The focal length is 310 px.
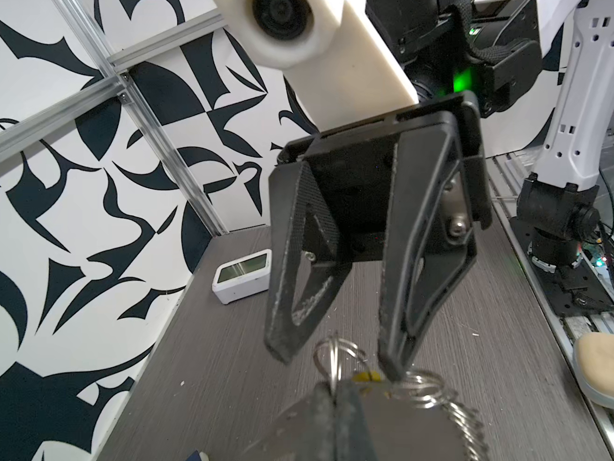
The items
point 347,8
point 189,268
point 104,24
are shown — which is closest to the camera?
point 347,8

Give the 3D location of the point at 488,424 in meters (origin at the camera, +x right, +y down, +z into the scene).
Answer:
(0.218, 0.216, 0.361)

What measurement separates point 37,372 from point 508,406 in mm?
681

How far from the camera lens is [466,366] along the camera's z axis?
16.29 inches

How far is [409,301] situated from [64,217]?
68.7cm

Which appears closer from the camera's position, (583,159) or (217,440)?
(583,159)

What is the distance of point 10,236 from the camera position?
1.723 ft

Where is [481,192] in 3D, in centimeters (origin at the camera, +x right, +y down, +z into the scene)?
(7.9, -1.6, 13.5)

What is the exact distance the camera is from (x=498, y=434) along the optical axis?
350 mm

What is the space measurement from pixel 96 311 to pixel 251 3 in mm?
675

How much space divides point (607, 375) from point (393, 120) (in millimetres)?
378

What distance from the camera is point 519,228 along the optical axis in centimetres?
53.1

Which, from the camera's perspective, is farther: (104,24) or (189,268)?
(189,268)

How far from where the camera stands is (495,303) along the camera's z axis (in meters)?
0.46

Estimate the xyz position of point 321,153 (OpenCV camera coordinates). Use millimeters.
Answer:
(8, -34, 147)

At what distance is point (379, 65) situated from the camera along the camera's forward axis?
12.7 cm

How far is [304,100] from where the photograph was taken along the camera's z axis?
0.15m

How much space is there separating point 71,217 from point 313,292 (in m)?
0.64

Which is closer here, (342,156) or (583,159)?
(342,156)

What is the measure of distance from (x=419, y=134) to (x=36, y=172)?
26.65 inches

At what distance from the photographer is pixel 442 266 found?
132 millimetres

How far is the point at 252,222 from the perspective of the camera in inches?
37.39

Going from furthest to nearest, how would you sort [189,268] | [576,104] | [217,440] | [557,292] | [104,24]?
[189,268] → [104,24] → [217,440] → [557,292] → [576,104]
